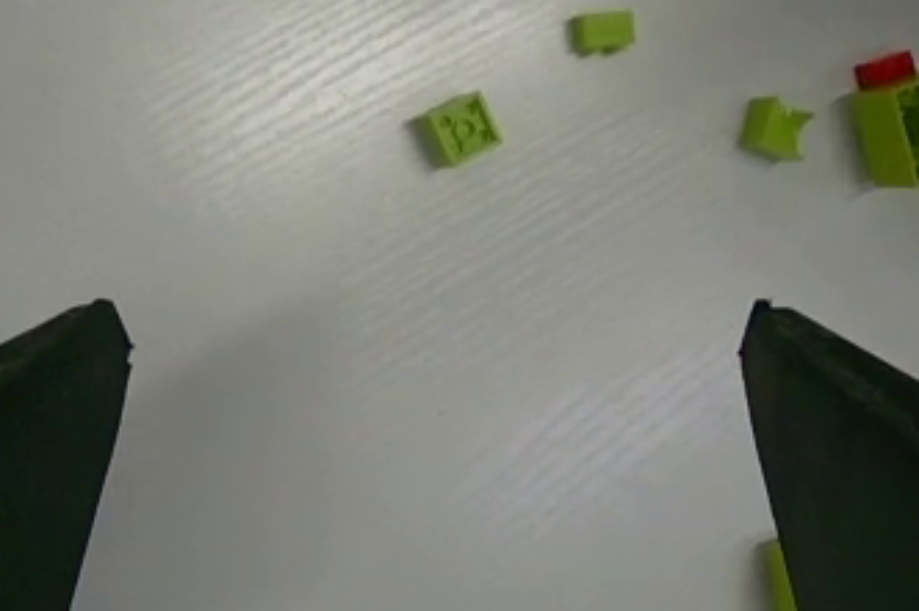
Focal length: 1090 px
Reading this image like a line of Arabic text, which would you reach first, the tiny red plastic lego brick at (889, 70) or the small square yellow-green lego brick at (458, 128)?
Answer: the tiny red plastic lego brick
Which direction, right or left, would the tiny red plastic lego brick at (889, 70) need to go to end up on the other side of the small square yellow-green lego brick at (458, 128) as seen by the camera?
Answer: left
